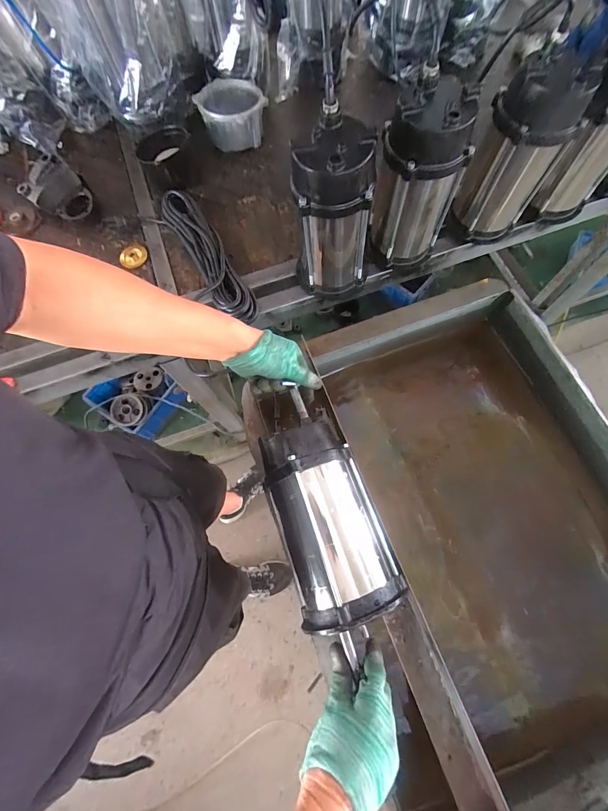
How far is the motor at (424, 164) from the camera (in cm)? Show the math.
Edges: (455, 76), (379, 257)
True size ≈ 33.9 cm
Apparent size = sqrt((455 - 379)^2 + (257 - 76)^2) = 196 px
Focal length ≈ 330 px
Distance from the camera = focal length * true size / apparent size = 330 * 33.9 / 196 = 57.1 cm
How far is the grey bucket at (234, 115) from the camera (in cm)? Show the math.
Edges: (193, 102), (267, 102)
True size ≈ 18.0 cm
Apparent size = 267 - 193 = 74 px
Distance from the camera = focal length * true size / apparent size = 330 * 18.0 / 74 = 80.3 cm
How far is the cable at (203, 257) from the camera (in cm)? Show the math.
Edges: (165, 192), (250, 323)
True size ≈ 32.1 cm
Apparent size = sqrt((250 - 165)^2 + (323 - 192)^2) = 156 px
Distance from the camera = focal length * true size / apparent size = 330 * 32.1 / 156 = 67.9 cm
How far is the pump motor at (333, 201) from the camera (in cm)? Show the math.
Edges: (338, 105), (331, 296)
True size ≈ 32.5 cm
Apparent size = sqrt((338 - 331)^2 + (296 - 105)^2) = 191 px
Distance from the camera = focal length * true size / apparent size = 330 * 32.5 / 191 = 56.2 cm
